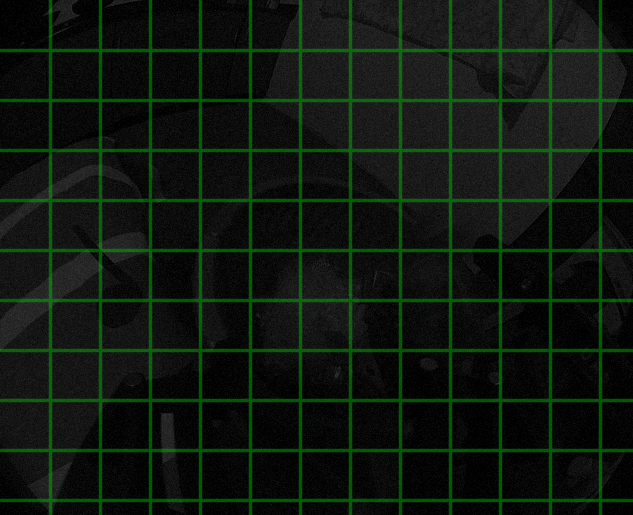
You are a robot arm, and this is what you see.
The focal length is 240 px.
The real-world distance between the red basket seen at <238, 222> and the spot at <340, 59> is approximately 55.6 inches.
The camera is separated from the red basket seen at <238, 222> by 7.7 inches.
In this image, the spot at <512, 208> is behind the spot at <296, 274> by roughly 21.7 inches.
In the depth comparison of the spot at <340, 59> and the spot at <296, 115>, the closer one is the spot at <340, 59>.
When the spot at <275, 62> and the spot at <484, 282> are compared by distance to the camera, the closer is the spot at <484, 282>.
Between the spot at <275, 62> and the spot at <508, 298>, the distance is 87.0 inches.
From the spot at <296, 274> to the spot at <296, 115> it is 60.3 inches.
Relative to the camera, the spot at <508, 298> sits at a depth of 43.9 inches.
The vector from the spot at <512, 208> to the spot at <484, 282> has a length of 18.6 inches.
